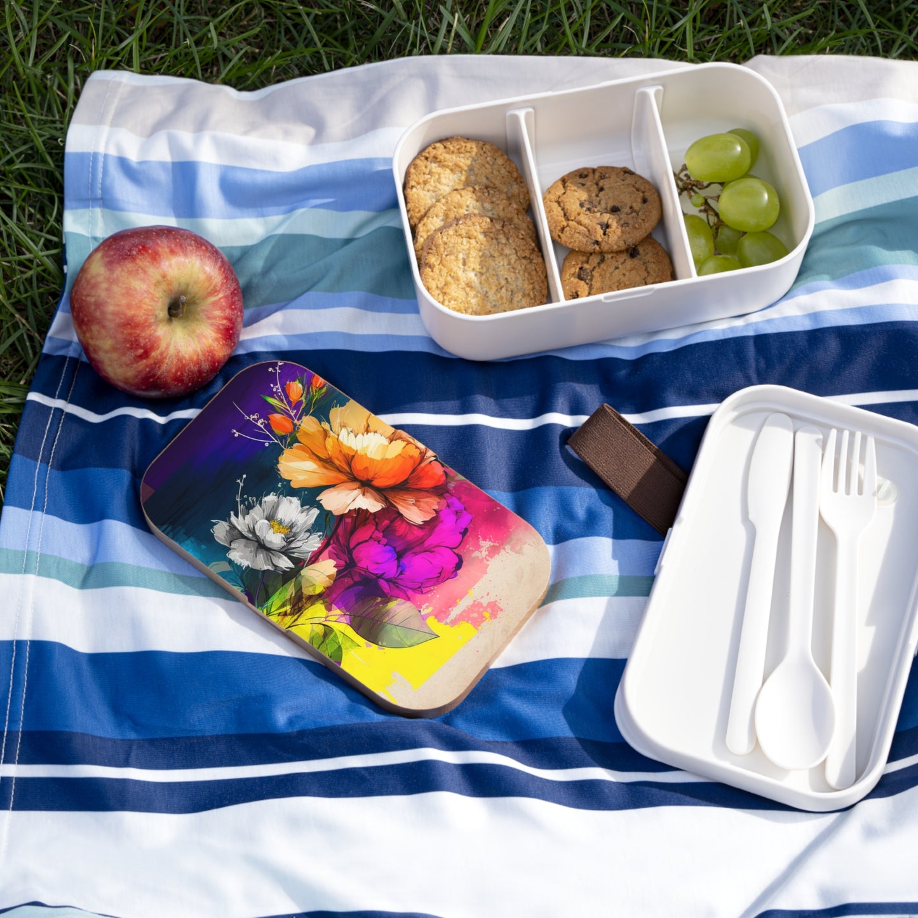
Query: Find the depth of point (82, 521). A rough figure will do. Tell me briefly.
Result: 0.64 meters, roughly.
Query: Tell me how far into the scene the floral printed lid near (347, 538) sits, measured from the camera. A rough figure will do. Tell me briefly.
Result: Somewhere near 0.62 meters.
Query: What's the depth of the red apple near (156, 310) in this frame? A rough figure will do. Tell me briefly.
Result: About 0.62 meters from the camera.
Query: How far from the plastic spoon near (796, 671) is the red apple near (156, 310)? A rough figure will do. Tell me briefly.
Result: Close to 0.32 meters.
